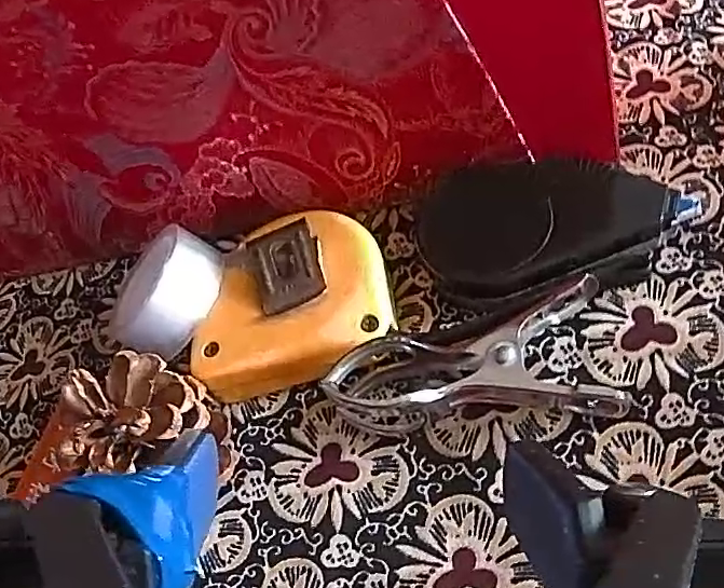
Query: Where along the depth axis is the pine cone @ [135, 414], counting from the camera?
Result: 21.0 cm.
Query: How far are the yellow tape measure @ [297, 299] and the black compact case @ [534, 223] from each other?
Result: 7.3 cm.
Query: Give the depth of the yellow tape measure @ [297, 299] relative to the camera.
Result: 23.7 cm.
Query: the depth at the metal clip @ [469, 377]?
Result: 21.2 cm.
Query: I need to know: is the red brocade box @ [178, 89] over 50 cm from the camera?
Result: No.
